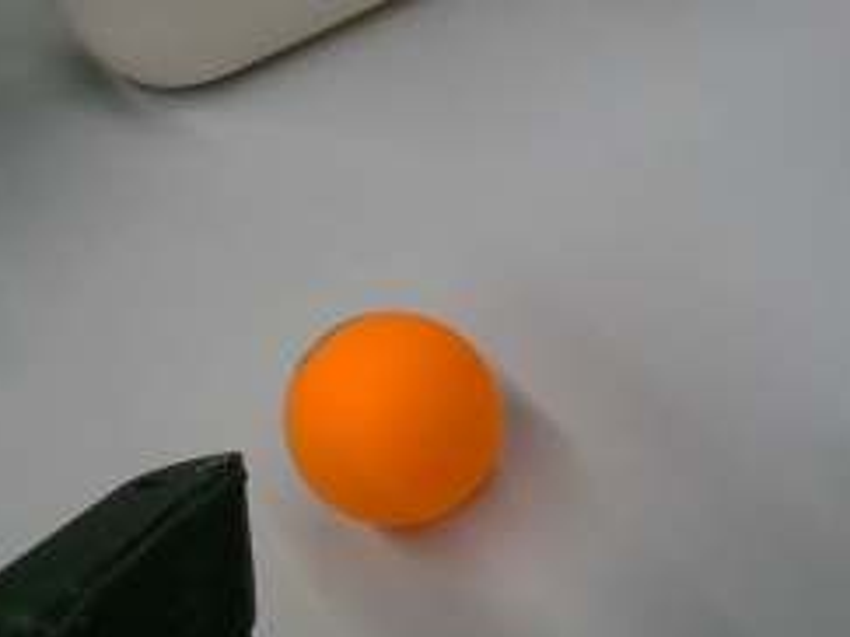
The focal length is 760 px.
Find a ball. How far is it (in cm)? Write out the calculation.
Pixel: (393, 418)
Edges: (285, 420), (501, 420)
Size in pixels = 501 - 285 = 216 px
Real size ~ 3.8 cm
Distance = focal length * real size / size in pixels = 760 * 3.8 / 216 = 13.4 cm
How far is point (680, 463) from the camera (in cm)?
15.4
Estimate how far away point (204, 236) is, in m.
0.207
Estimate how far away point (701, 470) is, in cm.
15.2
